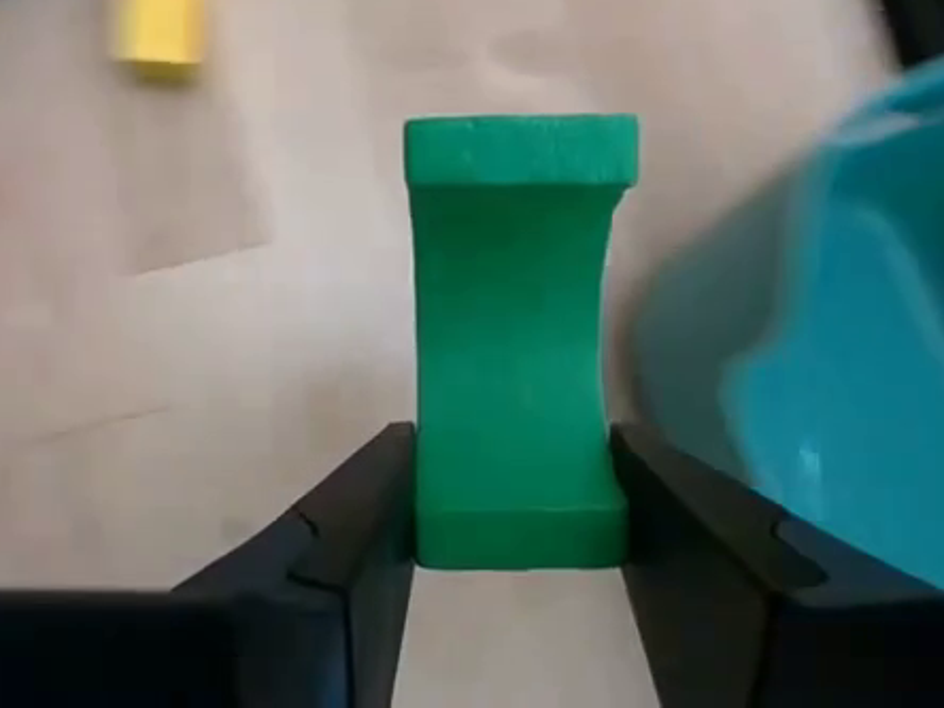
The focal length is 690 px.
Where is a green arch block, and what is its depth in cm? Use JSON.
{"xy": [519, 179], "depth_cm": 8.7}
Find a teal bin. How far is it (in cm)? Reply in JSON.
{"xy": [883, 375], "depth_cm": 29.9}
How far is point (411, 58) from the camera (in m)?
0.27
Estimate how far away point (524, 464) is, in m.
0.09
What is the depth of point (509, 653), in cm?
24.7
